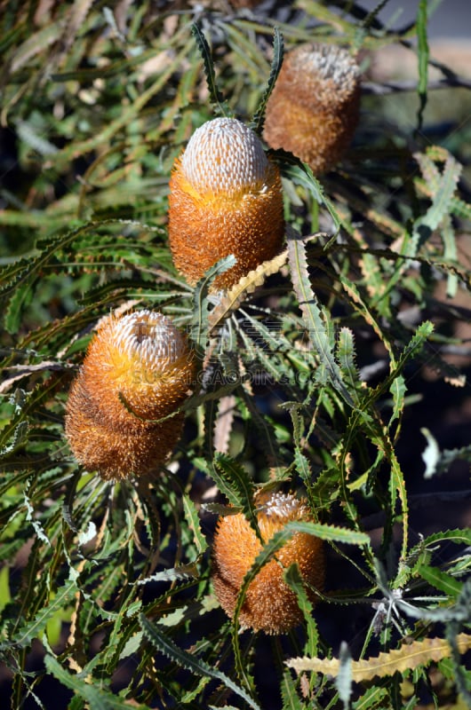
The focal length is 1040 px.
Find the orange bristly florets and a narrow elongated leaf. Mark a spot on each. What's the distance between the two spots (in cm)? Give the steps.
Orange bristly florets: at (224, 203), depth: about 67.3 cm
Narrow elongated leaf: at (315, 317), depth: about 67.0 cm
Offset across the image: about 9.4 cm
Depth offset = 67.3 - 67.0 = 0.3 cm
Distance = sqrt(offset across the image^2 + depth offset^2) = sqrt(9.4^2 + 0.3^2) = 9.4 cm
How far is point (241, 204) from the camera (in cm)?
67.2
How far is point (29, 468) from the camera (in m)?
0.729
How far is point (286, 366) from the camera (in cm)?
75.6
